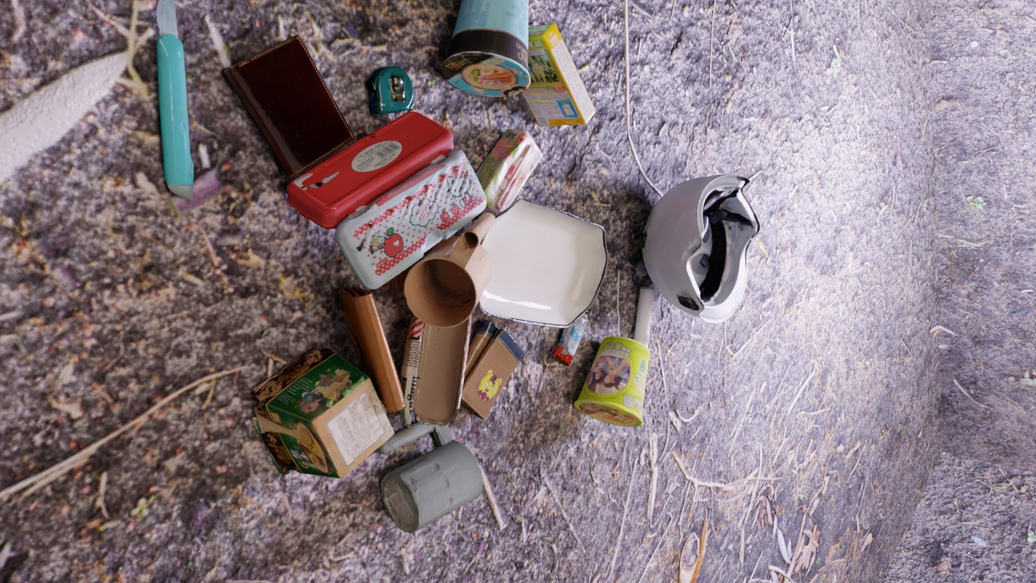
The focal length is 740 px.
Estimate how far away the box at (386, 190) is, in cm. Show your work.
Opposite edges: (316, 224), (452, 134)
Physical size ≈ 17.9 cm
Size in pixels = √((452 - 316)² + (224 - 134)²) = 163 px
Depth = focal length · physical size / size in pixels = 740 · 17.9 / 163 = 81.3 cm
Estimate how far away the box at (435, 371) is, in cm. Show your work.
Opposite edges: (420, 319), (407, 425)
Physical size ≈ 13.1 cm
Size in pixels = √((420 - 407)² + (425 - 319)²) = 107 px
Depth = focal length · physical size / size in pixels = 740 · 13.1 / 107 = 90.6 cm
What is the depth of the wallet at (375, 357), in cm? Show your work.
Opposite edges: (352, 286), (392, 412)
Physical size ≈ 14.8 cm
Size in pixels = √((392 - 352)² + (412 - 286)²) = 132 px
Depth = focal length · physical size / size in pixels = 740 · 14.8 / 132 = 83.0 cm
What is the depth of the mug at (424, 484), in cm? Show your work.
Opposite edges: (384, 507), (475, 458)
Physical size ≈ 13.1 cm
Size in pixels = √((475 - 384)² + (507 - 458)²) = 103 px
Depth = focal length · physical size / size in pixels = 740 · 13.1 / 103 = 94.1 cm
